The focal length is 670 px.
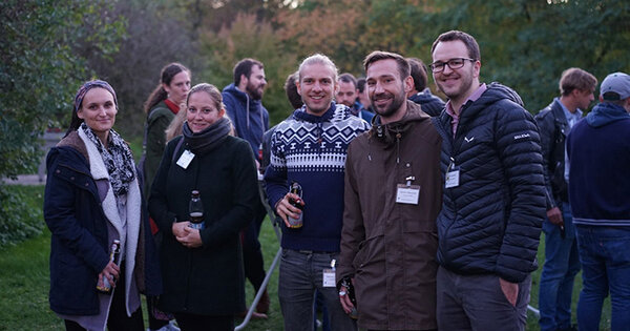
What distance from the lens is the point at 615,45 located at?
44.7 ft

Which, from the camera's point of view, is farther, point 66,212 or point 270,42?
point 270,42

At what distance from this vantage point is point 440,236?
3.57 m

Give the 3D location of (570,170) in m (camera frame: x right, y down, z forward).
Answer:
(2.12, 0.04, 5.60)

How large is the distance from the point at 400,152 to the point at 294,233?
93 centimetres

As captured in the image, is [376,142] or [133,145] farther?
[133,145]

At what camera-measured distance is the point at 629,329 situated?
5148 mm

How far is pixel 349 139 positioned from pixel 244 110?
3.15m

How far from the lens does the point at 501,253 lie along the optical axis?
3367 mm

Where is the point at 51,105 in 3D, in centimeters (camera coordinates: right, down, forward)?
(-346, -79, 888)

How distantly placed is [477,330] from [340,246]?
3.18 feet

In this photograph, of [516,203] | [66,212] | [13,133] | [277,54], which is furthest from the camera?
[277,54]

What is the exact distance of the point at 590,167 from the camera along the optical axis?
5348 millimetres

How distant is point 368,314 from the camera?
379 centimetres

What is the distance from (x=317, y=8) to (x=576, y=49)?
1590 cm

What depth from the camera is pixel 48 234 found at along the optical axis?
392 inches

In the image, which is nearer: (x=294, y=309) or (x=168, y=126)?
(x=294, y=309)

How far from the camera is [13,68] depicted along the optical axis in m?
8.40

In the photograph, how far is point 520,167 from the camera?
336cm

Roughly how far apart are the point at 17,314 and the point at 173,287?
3.09 metres

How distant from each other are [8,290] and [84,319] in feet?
12.8

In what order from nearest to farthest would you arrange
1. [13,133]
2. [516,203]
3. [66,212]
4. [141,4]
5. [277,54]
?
[516,203], [66,212], [13,133], [141,4], [277,54]

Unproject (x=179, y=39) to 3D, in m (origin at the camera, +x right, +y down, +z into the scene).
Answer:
(-4.83, -4.47, 23.95)
